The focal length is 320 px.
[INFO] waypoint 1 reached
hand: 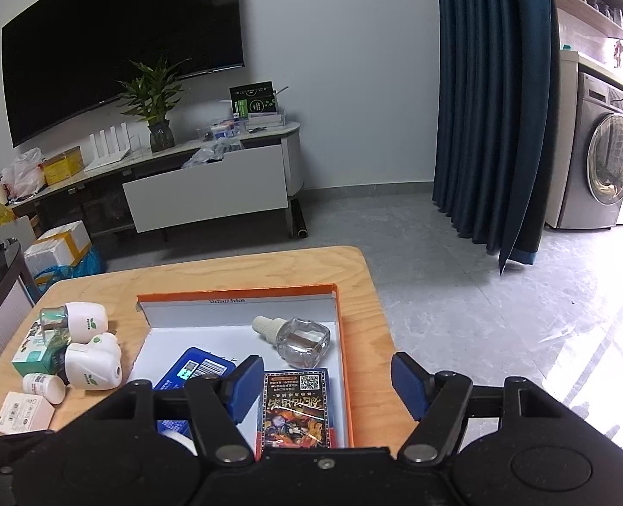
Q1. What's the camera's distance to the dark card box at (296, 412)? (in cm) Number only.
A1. 21.9

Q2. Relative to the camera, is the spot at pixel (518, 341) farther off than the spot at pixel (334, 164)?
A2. No

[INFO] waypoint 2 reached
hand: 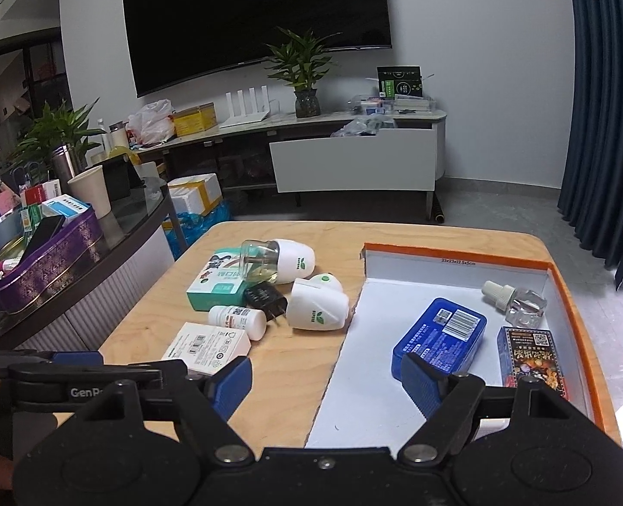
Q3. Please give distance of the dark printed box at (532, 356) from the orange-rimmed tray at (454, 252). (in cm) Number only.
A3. 14.5

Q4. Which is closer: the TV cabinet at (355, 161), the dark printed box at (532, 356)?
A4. dark printed box

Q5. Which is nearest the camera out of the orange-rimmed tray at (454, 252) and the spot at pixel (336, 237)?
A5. orange-rimmed tray at (454, 252)

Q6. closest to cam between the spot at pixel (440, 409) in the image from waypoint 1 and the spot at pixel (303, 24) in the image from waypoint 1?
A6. spot at pixel (440, 409) in the image from waypoint 1

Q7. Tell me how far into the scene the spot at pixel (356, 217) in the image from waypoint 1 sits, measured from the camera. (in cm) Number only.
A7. 146.2

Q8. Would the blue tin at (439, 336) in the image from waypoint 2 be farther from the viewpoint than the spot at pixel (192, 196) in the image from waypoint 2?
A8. No

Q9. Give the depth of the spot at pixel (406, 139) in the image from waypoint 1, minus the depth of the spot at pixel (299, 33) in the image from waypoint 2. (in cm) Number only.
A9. 28.0

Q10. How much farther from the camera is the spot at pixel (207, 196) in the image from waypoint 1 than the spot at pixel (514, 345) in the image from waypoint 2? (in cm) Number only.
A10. 85.0

